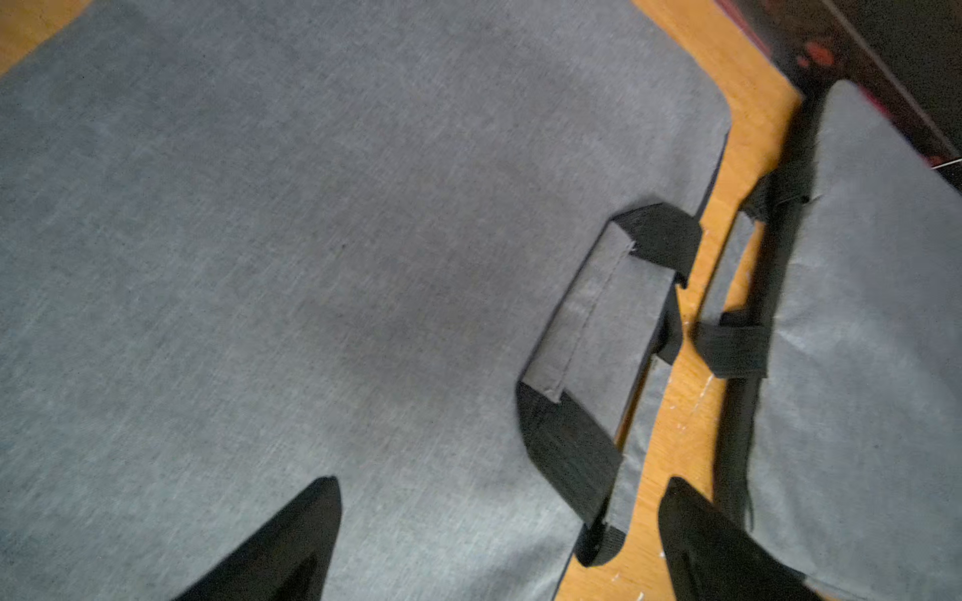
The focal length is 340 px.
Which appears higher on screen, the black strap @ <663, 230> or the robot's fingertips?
The black strap @ <663, 230> is higher in the photo.
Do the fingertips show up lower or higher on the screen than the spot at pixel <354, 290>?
The fingertips are lower in the image.
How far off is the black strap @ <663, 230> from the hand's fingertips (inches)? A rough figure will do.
My estimate: 6 in.
